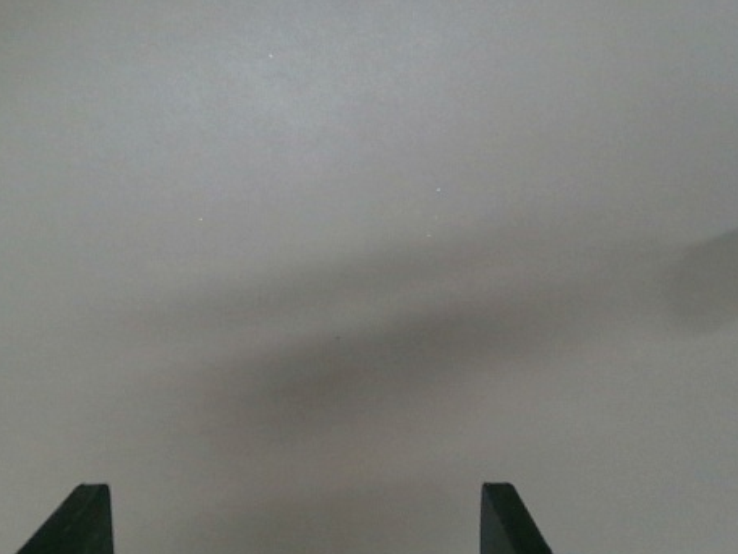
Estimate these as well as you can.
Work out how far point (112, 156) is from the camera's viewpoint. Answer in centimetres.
50.6 cm.
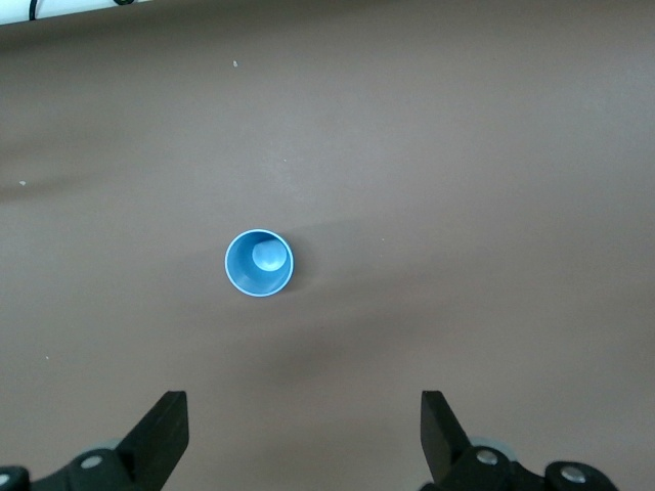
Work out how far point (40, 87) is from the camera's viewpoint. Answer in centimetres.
52.1 cm.
